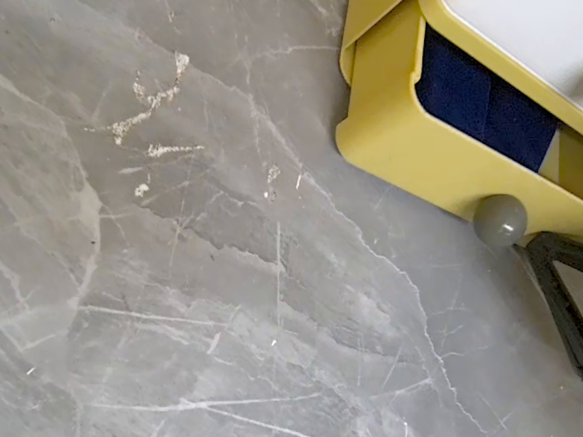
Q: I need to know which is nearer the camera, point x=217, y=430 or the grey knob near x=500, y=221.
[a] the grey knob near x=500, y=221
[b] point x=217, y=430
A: [b]
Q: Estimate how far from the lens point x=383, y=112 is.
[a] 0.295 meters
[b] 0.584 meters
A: [a]
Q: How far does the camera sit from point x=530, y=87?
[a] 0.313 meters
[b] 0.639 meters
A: [a]
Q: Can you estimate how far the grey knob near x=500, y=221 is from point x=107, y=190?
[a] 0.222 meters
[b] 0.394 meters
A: [a]
